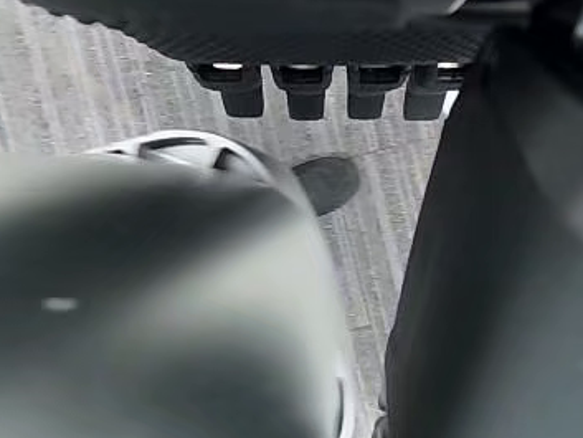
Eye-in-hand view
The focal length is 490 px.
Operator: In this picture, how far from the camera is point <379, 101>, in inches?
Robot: Roughly 5.3 in from the viewpoint.
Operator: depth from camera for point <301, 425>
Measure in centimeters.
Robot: That's 11.4 cm.
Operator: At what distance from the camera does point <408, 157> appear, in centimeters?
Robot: Estimated at 61.1 cm.
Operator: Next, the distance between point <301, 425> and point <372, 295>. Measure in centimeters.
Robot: 52.4 cm
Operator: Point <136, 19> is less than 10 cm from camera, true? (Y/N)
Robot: Y.
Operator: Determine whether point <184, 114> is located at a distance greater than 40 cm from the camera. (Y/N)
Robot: Y.
